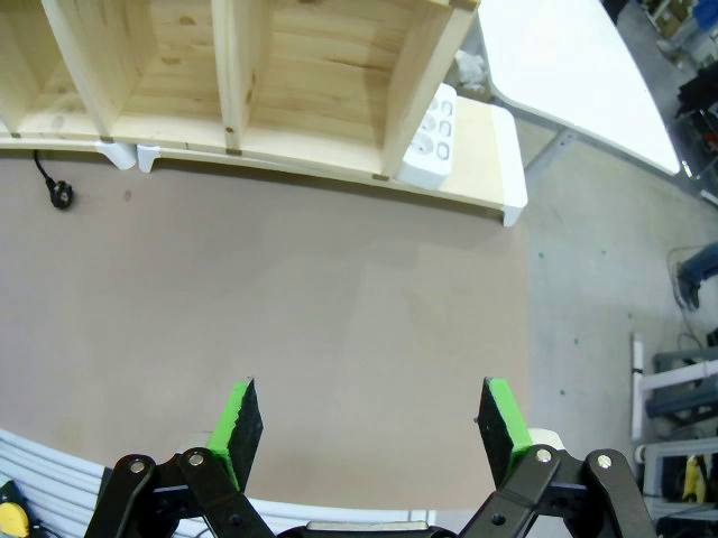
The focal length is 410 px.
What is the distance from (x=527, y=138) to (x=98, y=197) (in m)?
1.984

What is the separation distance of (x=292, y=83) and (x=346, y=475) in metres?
0.516

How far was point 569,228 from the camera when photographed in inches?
71.09

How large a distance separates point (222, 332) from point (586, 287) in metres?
1.752

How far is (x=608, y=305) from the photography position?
1.708m

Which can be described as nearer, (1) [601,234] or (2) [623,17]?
(1) [601,234]

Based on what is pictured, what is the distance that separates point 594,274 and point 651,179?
1.095 metres

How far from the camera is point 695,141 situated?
100.19 inches

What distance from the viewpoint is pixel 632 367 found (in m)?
1.626

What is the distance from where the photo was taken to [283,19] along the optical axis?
0.463 metres

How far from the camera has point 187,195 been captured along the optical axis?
1.683ft

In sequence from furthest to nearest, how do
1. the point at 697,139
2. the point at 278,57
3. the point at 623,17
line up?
the point at 623,17, the point at 697,139, the point at 278,57

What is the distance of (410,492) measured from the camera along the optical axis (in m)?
0.442

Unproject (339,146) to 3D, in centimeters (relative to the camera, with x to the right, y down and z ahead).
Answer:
(-2.5, -16.9, 50.1)

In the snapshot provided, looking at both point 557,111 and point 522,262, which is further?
point 557,111

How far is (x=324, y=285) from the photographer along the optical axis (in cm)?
51.0

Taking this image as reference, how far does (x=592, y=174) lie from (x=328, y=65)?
79.44 inches

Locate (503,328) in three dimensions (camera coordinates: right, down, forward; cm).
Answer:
(20.1, 7.1, 53.9)

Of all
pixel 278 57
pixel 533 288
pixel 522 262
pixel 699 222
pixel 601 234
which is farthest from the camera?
pixel 699 222

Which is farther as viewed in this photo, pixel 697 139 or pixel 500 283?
pixel 697 139

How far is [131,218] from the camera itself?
19.19 inches

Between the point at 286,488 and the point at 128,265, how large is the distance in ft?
1.112

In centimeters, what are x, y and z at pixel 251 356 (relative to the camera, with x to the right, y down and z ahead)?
(-12.7, 9.3, 46.3)
